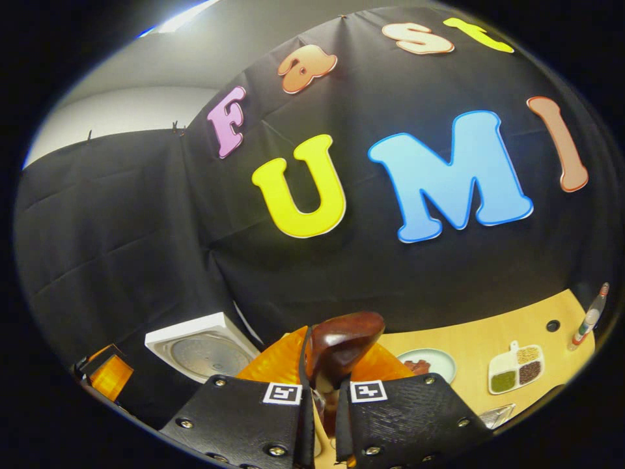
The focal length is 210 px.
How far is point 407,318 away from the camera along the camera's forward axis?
20.94 inches

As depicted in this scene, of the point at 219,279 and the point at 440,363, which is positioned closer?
the point at 440,363

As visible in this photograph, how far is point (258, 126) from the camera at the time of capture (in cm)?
59.4

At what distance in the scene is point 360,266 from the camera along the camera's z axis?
0.56 metres

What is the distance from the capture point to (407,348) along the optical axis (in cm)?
48.1

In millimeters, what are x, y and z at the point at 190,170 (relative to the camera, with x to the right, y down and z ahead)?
(-588, -345, 833)

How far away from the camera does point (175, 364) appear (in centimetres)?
28.2

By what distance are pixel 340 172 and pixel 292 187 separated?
0.508ft

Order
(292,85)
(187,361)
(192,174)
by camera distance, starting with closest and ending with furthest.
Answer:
(187,361), (292,85), (192,174)

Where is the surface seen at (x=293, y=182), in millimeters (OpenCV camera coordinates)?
(-57, -173, 587)

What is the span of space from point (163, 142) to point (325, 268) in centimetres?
103.2

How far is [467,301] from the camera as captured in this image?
0.42m

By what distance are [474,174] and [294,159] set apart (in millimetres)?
471

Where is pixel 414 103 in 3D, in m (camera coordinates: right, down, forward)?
(0.234, -0.352, 0.354)

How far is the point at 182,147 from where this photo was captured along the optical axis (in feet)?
2.45

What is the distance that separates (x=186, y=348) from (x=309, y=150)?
61.1cm

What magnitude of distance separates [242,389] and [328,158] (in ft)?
1.79

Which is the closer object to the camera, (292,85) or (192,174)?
(292,85)

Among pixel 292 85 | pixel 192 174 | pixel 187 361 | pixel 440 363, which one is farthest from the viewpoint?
pixel 192 174

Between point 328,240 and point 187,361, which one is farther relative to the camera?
point 328,240

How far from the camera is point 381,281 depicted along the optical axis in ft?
1.77

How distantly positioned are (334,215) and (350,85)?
16.62 inches

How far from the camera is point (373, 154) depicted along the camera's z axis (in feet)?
1.47
